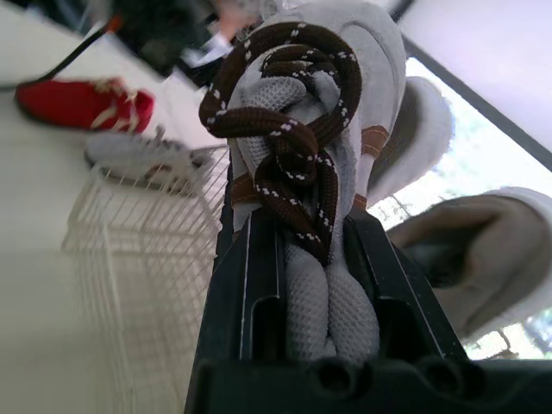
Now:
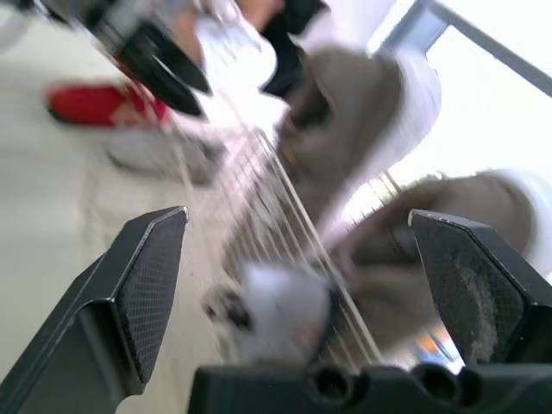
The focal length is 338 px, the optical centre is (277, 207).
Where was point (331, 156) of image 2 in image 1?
hidden
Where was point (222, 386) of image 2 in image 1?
on the gripper
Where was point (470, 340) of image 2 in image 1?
on the gripper
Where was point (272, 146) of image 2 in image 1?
hidden
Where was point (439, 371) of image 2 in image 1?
on the gripper
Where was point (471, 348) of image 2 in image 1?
on the gripper
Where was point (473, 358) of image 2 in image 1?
on the gripper
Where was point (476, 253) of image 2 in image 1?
on the gripper
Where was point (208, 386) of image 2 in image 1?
on the gripper
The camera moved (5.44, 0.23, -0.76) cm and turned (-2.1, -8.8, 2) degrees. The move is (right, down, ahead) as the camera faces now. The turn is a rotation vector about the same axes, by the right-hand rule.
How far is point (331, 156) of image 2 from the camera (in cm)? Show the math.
Match in image 1: hidden, so can't triangulate
Depth by eye ≈ 25.3 cm
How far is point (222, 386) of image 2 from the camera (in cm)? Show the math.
Match in image 1: it moves with the camera, so can't triangulate
Depth by eye ≈ 4.7 cm
